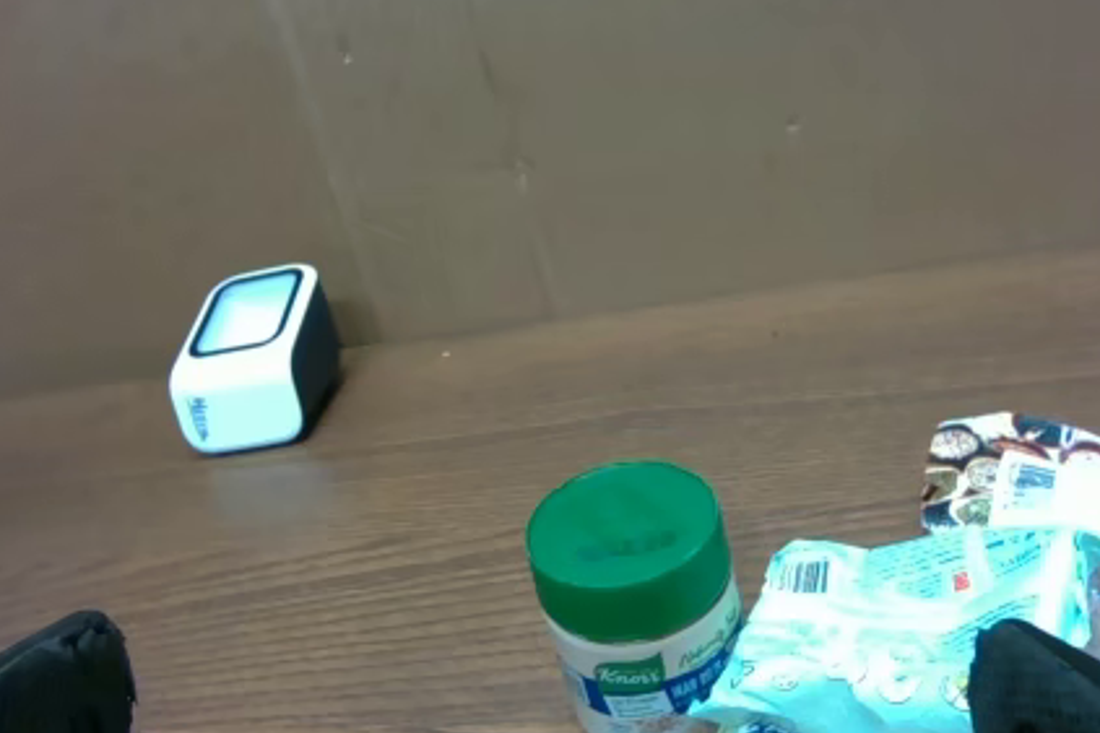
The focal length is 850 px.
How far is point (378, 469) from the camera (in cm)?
51.3
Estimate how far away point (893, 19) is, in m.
0.522
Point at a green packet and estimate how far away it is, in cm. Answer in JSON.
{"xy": [869, 617], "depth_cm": 25.5}
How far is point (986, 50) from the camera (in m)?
0.520
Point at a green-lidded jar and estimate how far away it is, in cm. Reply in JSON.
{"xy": [625, 536], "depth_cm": 27.1}
